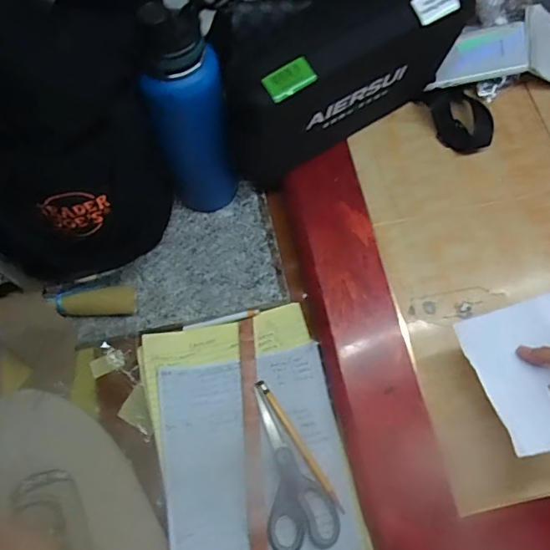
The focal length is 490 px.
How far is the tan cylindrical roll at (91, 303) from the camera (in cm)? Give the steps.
Edges: (55, 303), (136, 299)
True size ≈ 10.4 cm
Apparent size = √((136 - 55)² + (303 - 299)²) = 81 px
Depth = focal length × true size / apparent size = 490 × 10.4 / 81 = 62.9 cm
